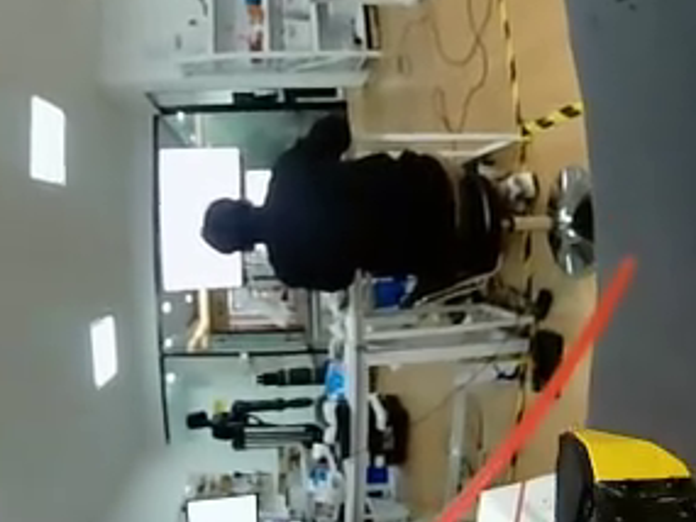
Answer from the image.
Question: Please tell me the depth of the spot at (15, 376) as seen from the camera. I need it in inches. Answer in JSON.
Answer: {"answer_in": 104.4}

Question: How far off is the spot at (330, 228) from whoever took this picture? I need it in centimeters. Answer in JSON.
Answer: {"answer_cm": 150.2}

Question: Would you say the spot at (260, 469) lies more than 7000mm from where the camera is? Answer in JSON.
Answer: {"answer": false}

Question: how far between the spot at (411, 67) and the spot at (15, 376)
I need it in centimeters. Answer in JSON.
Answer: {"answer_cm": 327.4}

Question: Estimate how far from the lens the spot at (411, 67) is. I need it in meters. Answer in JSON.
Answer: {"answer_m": 3.280}

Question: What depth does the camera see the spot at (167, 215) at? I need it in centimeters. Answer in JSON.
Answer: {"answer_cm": 204.0}

